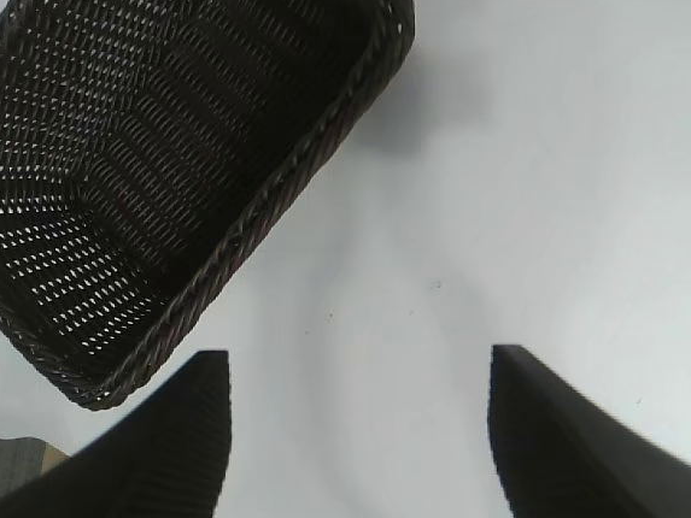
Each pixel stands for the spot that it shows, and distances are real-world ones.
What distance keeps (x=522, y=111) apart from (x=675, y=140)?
2.97 inches

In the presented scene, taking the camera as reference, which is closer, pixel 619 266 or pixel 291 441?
pixel 619 266

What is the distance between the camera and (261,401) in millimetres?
403

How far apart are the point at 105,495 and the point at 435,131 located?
0.303 metres

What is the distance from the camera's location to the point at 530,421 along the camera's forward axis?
0.327 ft

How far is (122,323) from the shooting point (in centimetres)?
37.6

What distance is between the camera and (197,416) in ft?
0.329

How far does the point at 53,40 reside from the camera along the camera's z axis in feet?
1.136

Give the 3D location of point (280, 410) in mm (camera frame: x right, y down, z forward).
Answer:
(-41, 96, 398)

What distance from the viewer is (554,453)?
9.1 centimetres

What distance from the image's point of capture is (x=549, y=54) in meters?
0.323

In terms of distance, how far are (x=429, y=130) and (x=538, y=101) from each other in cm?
6.0

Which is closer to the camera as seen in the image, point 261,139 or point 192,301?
point 192,301

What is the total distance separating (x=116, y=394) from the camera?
1.088 feet

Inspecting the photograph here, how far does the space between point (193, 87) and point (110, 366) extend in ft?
0.588

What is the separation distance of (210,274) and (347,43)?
0.516 feet

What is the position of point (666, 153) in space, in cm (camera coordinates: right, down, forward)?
(16.0, -5.3, 30.9)

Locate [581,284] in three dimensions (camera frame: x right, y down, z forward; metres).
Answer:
(0.125, 0.014, 0.329)

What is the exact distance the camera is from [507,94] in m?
0.333

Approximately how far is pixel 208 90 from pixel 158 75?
34mm
